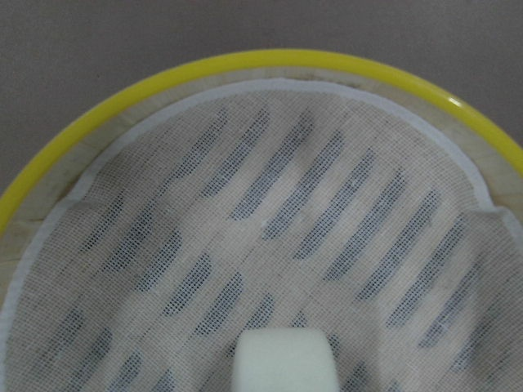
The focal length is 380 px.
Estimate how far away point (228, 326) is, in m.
0.166
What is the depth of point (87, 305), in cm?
15.8
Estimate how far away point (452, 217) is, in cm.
16.7
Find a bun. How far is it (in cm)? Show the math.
Position in the image: (286, 361)
Opposite edges: (234, 359), (333, 359)
Span in the image = 333 - 234 = 99 px
Actual span: about 3.3 cm
Depth = focal length * actual span / span in the image = 380 * 3.3 / 99 = 12.7 cm
